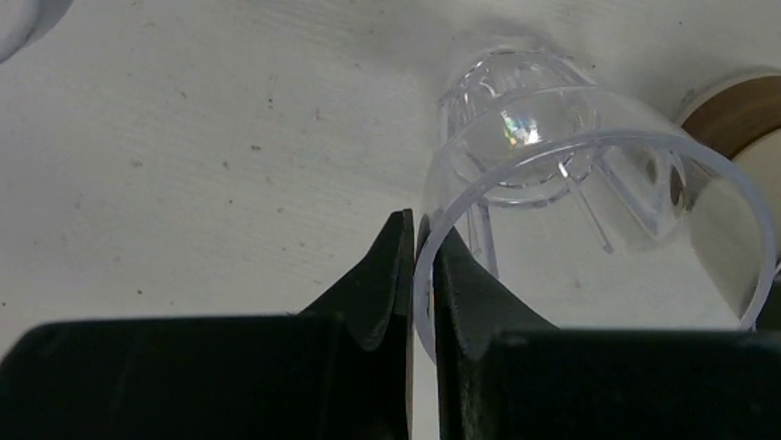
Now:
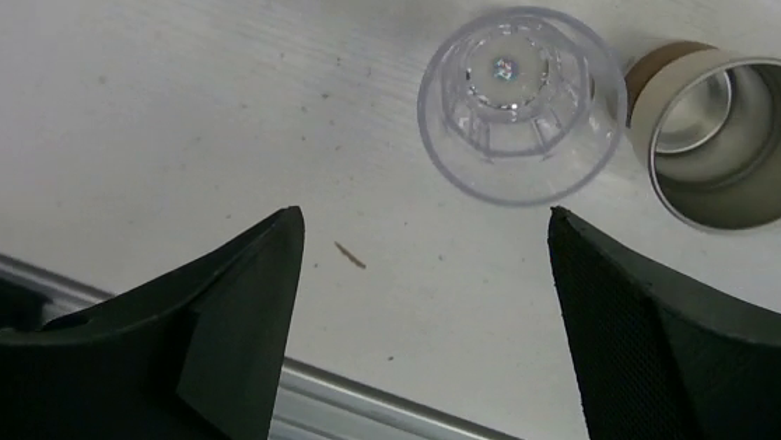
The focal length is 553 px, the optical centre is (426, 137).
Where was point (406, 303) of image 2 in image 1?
hidden
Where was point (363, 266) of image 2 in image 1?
hidden
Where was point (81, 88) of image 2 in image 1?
out of view
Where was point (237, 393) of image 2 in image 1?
on the gripper
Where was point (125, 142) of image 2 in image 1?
out of view
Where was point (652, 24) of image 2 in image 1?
[728, 46]
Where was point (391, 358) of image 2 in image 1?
hidden
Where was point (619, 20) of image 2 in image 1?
[682, 41]
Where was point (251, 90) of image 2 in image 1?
[146, 142]
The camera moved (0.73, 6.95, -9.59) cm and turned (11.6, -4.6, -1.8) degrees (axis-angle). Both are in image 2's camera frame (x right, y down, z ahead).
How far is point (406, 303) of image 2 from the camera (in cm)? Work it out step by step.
In image 1: hidden, so can't triangulate
Estimated depth: about 35.1 cm
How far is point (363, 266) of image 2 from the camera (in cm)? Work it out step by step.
In image 1: hidden, so can't triangulate
Estimated depth: about 34.5 cm
